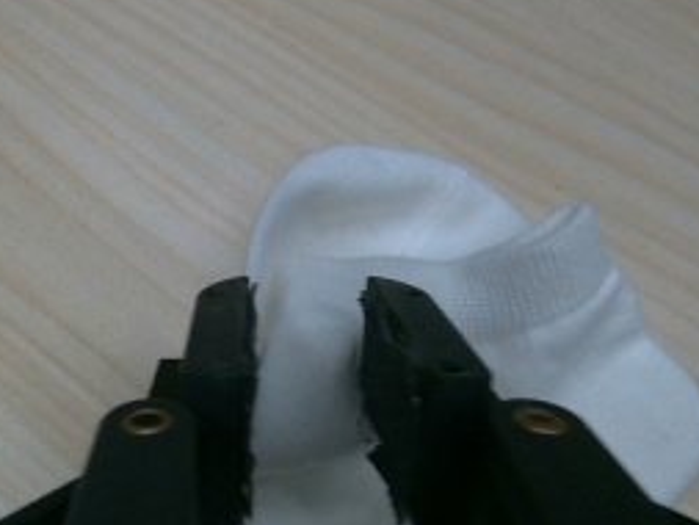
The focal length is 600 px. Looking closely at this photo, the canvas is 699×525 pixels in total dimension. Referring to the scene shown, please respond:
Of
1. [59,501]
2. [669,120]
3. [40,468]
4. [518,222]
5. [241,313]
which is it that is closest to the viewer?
[59,501]

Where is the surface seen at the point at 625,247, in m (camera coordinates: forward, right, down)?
(0.160, 0.067, -0.003)

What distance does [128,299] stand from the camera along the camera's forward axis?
0.413ft

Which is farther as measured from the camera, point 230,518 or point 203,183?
point 203,183

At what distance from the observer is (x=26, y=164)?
13.3cm

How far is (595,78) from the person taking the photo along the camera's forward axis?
0.598 feet

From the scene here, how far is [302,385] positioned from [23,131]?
9.8cm

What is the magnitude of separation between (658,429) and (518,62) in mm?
105

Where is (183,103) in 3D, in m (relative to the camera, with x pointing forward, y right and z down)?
(0.150, -0.042, -0.040)

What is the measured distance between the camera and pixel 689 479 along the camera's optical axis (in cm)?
11.8

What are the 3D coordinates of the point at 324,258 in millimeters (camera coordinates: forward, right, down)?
(115, -5, -1)

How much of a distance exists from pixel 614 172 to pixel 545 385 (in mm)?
75

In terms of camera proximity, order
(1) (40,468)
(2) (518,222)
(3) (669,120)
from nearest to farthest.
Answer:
(1) (40,468), (2) (518,222), (3) (669,120)

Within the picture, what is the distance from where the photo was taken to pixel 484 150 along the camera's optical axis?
6.45 inches

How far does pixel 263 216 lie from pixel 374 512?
0.057 m

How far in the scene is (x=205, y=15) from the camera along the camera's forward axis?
163 millimetres

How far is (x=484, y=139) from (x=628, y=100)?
4.6cm

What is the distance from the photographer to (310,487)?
9.3 cm

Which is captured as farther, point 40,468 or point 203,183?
point 203,183

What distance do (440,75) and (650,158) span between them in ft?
0.195

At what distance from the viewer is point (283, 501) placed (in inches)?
3.57

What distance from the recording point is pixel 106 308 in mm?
124

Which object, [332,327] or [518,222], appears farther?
[518,222]
